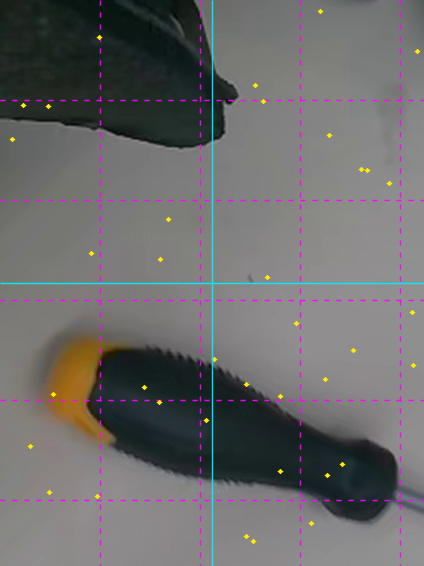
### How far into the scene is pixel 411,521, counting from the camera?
About 20.5cm.

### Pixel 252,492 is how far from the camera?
About 18.8cm.

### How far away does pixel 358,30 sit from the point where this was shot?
About 22.5cm.

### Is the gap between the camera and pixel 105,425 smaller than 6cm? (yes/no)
No.

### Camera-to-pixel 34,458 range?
About 16.6cm.

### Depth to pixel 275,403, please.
About 18.4cm.

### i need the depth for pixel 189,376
About 17.0cm.

